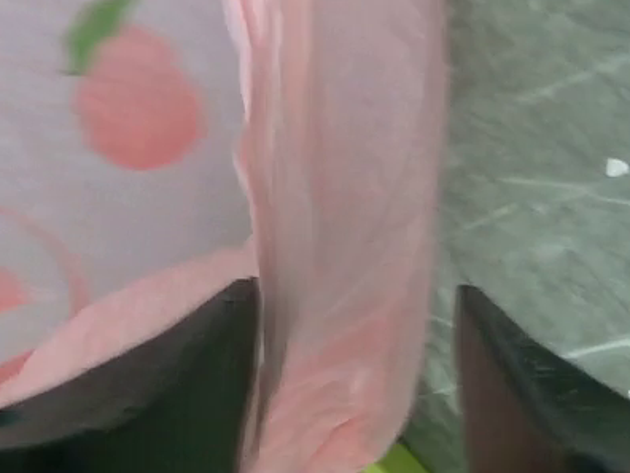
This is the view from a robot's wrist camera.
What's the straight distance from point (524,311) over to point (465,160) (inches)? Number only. 3.2
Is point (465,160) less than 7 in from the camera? no
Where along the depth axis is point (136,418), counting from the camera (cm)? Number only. 8.0
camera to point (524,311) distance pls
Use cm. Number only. 33.0
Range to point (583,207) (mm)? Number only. 316
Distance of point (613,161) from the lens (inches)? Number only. 12.2
